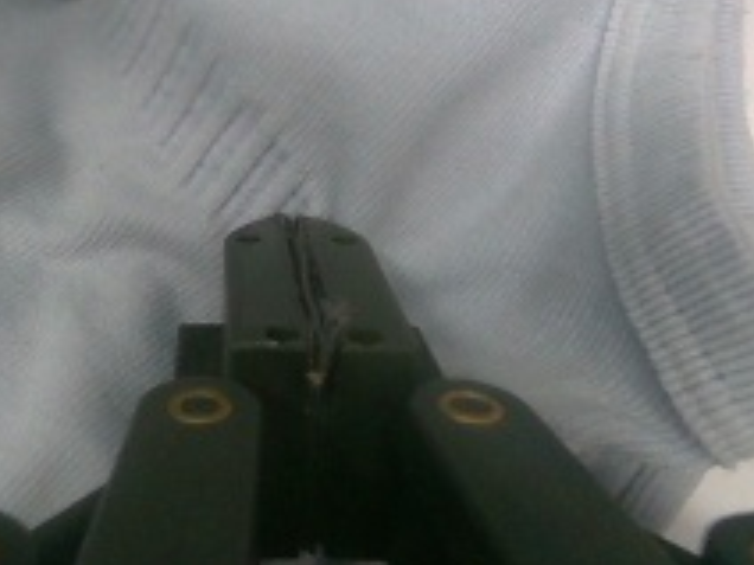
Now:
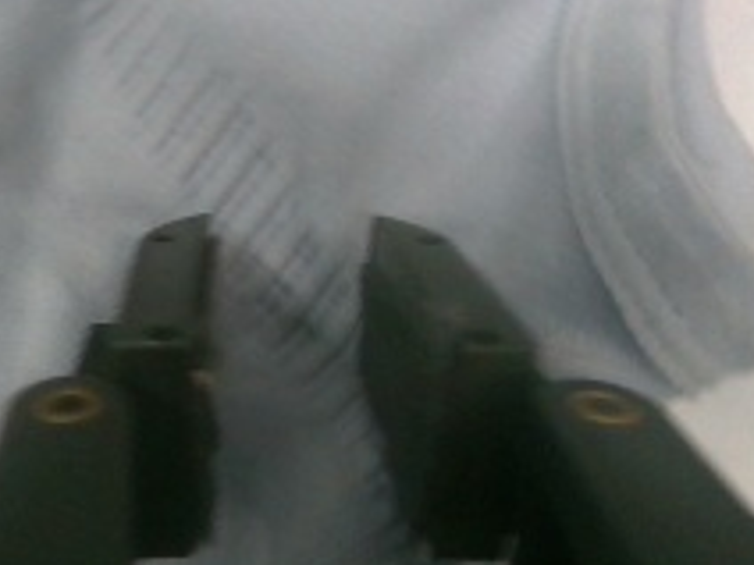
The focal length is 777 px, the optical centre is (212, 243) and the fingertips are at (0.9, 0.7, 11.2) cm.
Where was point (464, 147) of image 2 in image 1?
[495, 189]
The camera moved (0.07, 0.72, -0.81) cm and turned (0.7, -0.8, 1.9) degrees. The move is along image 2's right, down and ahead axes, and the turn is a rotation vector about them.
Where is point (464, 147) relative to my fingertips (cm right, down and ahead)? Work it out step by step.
Same point in image 1: (495, 189)
Lens distortion: small
With the camera's turn undone = (495, 189) rotated by (-0.7, 0.8, -1.9) degrees = (505, 189)
Disparity in y = 189 − 147 = 42 px
Pixels from centre = 189 − 243 = -54 px
Depth = (focal length × move down − pixels from centre × move ahead) ÷ disparity = (777 × 0.72 − (-54) × (-0.81)) ÷ 42 = (559.44 − 43.74) ÷ 42 = 515.7 ÷ 42 = 12.3 cm
Right of the camera = (x − centre x) × depth ÷ focal length = (464 − 212) × 12.3 ÷ 777 = 4.0 cm
Down from the camera = (y − centre y) × depth ÷ focal length = (147 − 243) × 12.3 ÷ 777 = -1.5 cm
From the fingertips = (right, down, depth) − fingertips = (4.0, -1.5, 12.3) − (0.9, 0.7, 11.2) = (3.1, -2.2, 1.1) cm
Would the fingertips close on that exact spot? no
